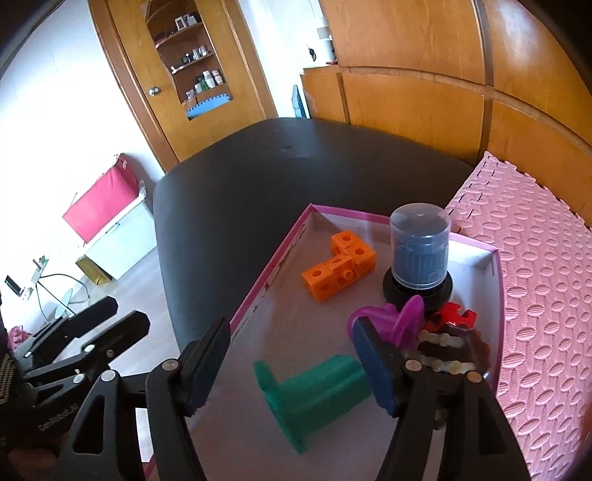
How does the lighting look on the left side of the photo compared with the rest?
Very bright, with the white wall washed out.
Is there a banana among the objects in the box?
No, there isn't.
How much depth separates the shallow pink-walled tray at pixel (259, 281) from the point at (296, 216)? Report lengths in metres. No need to be exact. Digits only.
0.14
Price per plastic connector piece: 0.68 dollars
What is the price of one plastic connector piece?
One plastic connector piece costs 0.68 dollars.
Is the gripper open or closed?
Open.
